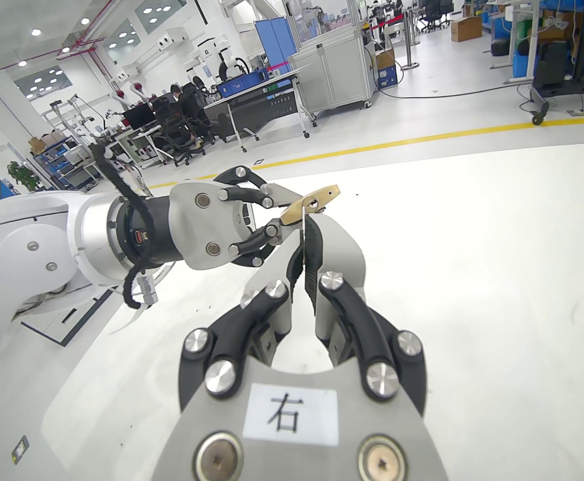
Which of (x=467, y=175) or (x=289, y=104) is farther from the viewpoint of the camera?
(x=289, y=104)

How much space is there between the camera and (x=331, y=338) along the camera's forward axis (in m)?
0.09

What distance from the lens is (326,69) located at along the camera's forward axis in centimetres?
262.9

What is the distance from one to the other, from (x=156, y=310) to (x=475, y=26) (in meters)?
5.63

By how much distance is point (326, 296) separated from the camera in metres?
0.08

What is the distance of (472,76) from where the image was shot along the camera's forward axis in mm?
2281

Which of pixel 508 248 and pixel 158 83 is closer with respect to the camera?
pixel 508 248

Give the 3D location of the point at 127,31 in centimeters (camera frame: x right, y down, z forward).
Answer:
(-368.0, -440.0, 441.9)

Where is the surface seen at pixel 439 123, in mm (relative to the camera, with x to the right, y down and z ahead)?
(1273, -918, 1846)

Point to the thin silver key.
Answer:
(304, 224)

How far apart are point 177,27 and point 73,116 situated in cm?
276.5

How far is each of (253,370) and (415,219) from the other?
31.8cm

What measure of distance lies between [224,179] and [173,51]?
5933mm

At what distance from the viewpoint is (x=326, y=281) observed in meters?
0.09

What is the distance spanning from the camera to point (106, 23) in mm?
4245

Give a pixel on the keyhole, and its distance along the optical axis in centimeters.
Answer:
[311, 205], 17.4 centimeters

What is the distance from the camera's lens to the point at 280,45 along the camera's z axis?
3387 mm

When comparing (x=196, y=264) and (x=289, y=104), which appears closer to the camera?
(x=196, y=264)

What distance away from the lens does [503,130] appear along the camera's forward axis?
1.48 meters
